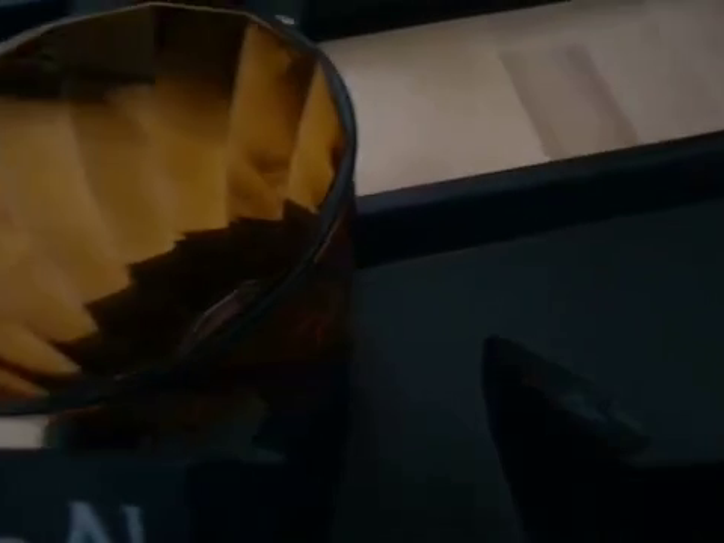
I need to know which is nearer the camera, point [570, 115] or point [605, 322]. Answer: Point [605, 322]
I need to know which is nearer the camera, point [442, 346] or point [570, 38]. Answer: Point [442, 346]
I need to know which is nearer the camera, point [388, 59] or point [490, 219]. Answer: Point [490, 219]
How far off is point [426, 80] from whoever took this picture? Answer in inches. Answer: 9.7 inches
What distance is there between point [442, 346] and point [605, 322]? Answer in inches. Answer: 2.2 inches
